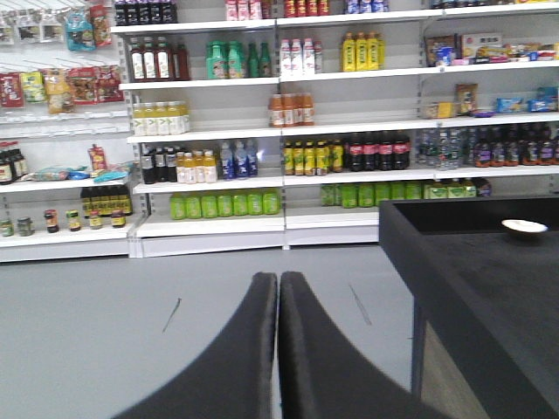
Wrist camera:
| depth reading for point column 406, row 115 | 280 cm. |
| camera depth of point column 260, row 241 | 262 cm. |
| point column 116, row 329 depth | 189 cm. |
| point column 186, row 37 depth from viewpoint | 264 cm. |
